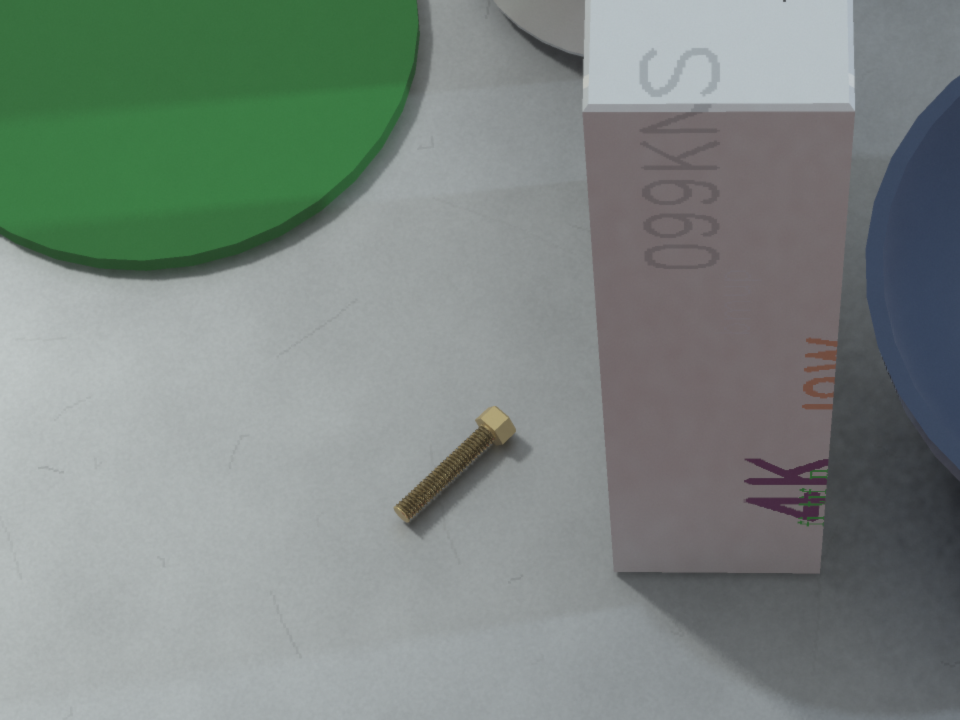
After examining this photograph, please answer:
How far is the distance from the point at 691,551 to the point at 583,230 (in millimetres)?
74

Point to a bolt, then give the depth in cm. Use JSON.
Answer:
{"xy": [457, 461], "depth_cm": 57.0}

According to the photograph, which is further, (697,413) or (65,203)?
(65,203)

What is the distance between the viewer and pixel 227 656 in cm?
56.1

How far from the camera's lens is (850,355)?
58.0 cm

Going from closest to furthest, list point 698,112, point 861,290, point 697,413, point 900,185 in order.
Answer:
point 698,112 → point 697,413 → point 900,185 → point 861,290

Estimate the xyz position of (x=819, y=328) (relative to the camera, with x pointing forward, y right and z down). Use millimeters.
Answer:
(478, 51, -5)

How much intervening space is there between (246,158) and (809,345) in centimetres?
15.8

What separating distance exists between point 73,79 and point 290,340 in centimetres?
7.2

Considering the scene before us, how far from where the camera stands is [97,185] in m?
0.603

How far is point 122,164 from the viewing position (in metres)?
0.605

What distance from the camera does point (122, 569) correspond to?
0.570m

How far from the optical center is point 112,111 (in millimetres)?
610

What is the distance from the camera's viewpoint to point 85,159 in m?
0.606

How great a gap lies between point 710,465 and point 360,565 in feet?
0.254

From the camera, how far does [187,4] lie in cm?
62.1

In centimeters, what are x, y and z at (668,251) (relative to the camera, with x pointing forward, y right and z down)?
(45.8, 2.7, -1.6)
